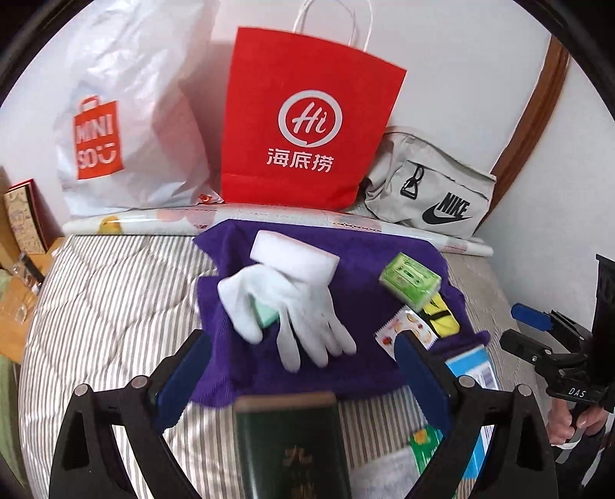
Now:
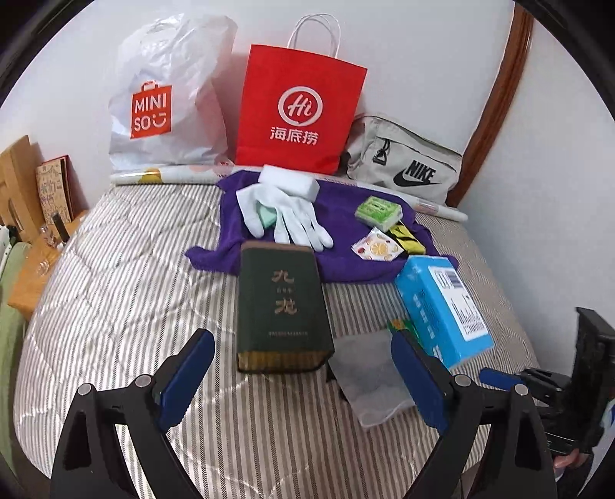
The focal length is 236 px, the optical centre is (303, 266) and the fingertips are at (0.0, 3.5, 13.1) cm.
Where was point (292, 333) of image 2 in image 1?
out of view
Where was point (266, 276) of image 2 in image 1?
[275, 460]
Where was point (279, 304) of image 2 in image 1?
[296, 493]
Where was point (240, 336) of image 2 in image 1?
out of view
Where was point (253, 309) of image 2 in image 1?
out of view
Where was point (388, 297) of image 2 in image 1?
[414, 401]
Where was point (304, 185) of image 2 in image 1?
[317, 264]
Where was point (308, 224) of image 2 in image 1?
[324, 325]
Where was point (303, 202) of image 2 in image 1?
[315, 289]
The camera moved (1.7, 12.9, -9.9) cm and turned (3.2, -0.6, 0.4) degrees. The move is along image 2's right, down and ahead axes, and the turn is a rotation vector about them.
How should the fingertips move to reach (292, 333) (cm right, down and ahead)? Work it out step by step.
Match in image 1: out of view, so can't triangulate
Depth ≈ 18.0 cm
Right of the camera = (x - centre x) × depth / focal length = (292 - 303) × 18.0 / 236 = -0.8 cm
Down from the camera = (y - centre y) × depth / focal length = (333 - 266) × 18.0 / 236 = 5.1 cm
From the fingertips = (right, down, depth) - fingertips = (-0.8, 5.1, 18.0) - (0.0, 3.5, 13.1) = (-0.8, 1.6, 4.9) cm
Between the fingers? no
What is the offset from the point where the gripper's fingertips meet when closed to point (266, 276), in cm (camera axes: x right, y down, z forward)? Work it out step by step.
Match in image 1: (275, 460)
Lens distortion: too large to triangulate
Depth ≈ 21.3 cm
Right of the camera = (x - centre x) × depth / focal length = (266 - 303) × 21.3 / 236 = -3.3 cm
Down from the camera = (y - centre y) × depth / focal length = (276 - 266) × 21.3 / 236 = 0.9 cm
From the fingertips = (right, down, depth) - fingertips = (-3.3, 0.9, 21.3) - (0.0, 3.5, 13.1) = (-3.3, -2.6, 8.2) cm
Between the fingers? no
